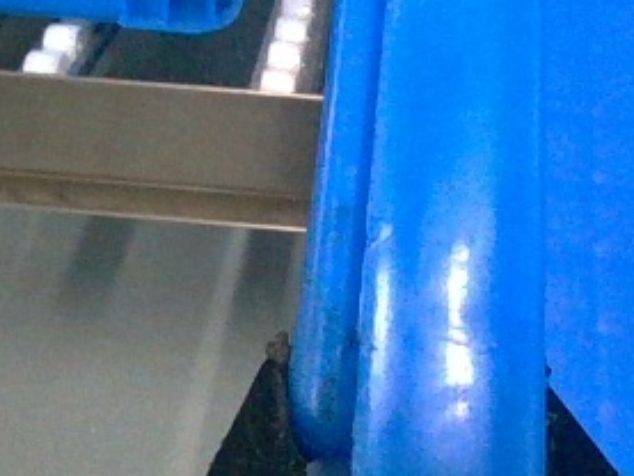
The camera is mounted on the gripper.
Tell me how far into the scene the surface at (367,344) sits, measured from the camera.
3.0 inches.
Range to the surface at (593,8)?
11.4 inches.
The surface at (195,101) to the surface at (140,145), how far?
1.9 inches.
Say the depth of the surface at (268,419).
3.4 inches.
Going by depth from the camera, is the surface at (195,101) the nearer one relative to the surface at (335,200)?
No.
